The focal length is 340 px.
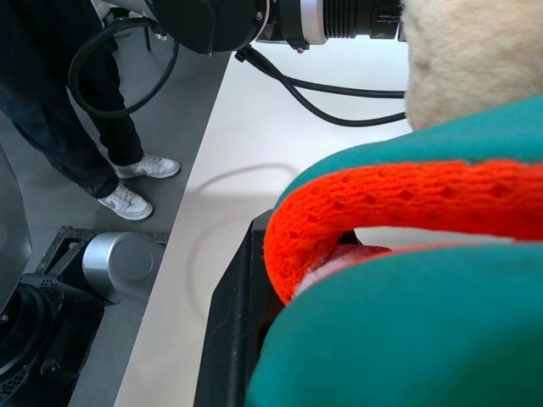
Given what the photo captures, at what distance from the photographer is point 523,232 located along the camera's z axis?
47 millimetres

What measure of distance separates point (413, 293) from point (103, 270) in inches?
13.29

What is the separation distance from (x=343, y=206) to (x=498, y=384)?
0.107 ft

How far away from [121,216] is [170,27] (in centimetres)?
115.7

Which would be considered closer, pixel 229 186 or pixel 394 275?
pixel 394 275

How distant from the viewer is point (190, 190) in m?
0.345

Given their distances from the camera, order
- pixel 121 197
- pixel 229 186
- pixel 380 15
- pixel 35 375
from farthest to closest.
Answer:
pixel 121 197 > pixel 229 186 > pixel 35 375 > pixel 380 15

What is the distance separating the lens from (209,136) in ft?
1.268

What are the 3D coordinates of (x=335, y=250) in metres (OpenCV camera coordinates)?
(0.012, 0.009, 0.060)

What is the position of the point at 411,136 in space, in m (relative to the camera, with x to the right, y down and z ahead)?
(0.024, -0.011, 0.055)

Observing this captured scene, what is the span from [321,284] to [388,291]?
0.034 feet

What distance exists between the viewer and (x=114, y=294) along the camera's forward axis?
0.326 m

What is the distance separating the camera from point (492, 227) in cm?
4.8

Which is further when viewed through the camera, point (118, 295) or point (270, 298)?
point (118, 295)

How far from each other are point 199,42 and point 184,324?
23.1 cm

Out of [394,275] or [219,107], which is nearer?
[394,275]

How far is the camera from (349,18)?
0.184 m

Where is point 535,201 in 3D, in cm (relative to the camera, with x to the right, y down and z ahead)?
(3.5, 0.0, 4.4)

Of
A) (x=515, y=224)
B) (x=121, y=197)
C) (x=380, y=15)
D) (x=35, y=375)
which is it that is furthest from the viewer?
(x=121, y=197)

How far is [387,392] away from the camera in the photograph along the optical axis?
46mm

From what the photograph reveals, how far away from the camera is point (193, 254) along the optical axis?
12.36 inches

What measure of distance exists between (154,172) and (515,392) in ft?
4.449

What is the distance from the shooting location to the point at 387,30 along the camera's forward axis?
0.188m
